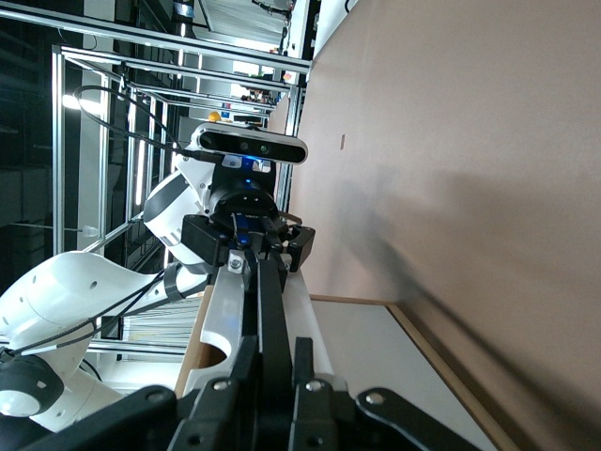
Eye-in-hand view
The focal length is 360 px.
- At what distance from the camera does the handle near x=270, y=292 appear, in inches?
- 7.6in
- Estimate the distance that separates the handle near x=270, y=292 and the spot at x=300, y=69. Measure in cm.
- 125.3cm
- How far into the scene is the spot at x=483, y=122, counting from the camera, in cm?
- 28.6cm
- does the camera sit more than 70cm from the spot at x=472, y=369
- Nope
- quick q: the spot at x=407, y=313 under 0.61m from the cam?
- Yep
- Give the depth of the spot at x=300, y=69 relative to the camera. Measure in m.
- 1.294m
